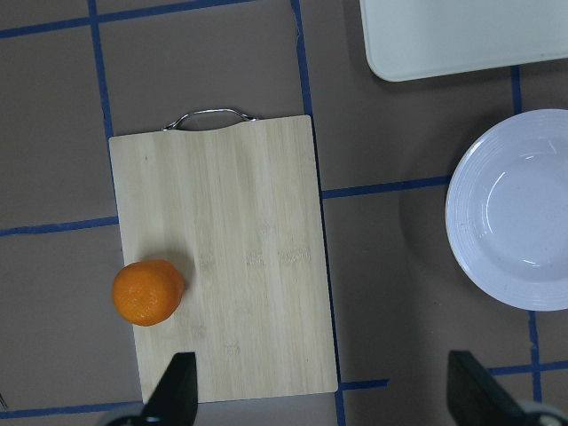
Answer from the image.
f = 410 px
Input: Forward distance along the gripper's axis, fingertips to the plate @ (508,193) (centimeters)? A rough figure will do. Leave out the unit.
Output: 33
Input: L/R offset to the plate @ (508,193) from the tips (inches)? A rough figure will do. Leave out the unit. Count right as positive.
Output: 10
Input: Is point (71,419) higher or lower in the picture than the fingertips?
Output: lower
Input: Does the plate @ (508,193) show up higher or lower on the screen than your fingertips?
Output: higher
